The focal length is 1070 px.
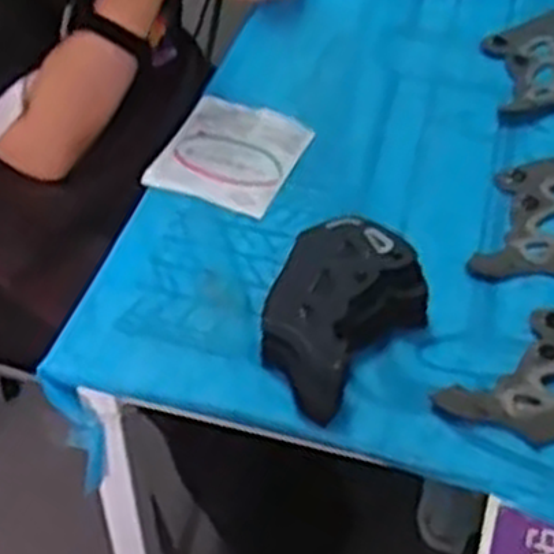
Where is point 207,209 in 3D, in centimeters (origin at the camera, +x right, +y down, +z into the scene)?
(-7.0, -6.7, 108.7)

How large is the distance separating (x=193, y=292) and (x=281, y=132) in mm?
263

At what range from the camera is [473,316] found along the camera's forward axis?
0.996 metres

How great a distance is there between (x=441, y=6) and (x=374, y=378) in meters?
0.631

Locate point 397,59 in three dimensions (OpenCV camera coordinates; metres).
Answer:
(0.145, -0.260, 1.304)

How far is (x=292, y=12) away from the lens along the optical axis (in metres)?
1.365

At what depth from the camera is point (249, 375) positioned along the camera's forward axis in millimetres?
941

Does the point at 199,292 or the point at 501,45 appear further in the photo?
the point at 501,45

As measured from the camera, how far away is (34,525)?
200.1cm

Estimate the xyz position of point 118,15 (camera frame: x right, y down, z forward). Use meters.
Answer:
(-0.168, -0.276, 1.163)

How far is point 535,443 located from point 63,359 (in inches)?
16.62

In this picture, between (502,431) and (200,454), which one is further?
(200,454)

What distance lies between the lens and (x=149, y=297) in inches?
39.62

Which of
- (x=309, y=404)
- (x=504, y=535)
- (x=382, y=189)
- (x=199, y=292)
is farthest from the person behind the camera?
(x=382, y=189)

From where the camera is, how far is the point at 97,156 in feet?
4.127

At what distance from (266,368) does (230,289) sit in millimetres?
101

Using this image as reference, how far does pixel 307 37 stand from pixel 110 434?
57.2 cm

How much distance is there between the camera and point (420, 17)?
136.4 cm

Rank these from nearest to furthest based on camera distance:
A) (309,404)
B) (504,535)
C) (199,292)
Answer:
1. (504,535)
2. (309,404)
3. (199,292)

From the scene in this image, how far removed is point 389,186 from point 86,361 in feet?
1.219

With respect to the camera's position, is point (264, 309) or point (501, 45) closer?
point (264, 309)

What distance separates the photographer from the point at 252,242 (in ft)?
3.461

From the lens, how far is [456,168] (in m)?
1.145
